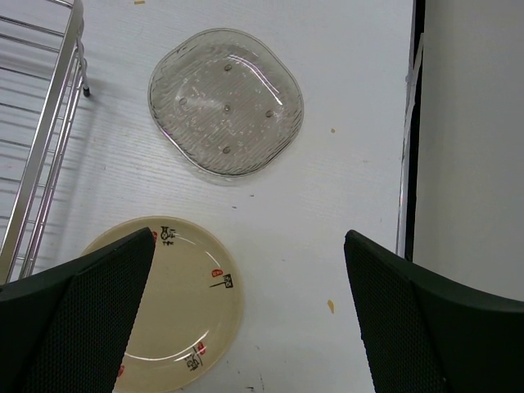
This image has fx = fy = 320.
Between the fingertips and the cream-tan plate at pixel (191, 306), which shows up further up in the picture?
The fingertips.
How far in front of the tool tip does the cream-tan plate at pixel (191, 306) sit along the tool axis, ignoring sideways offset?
3.1 centimeters.
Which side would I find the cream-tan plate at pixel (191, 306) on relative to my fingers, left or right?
Left.
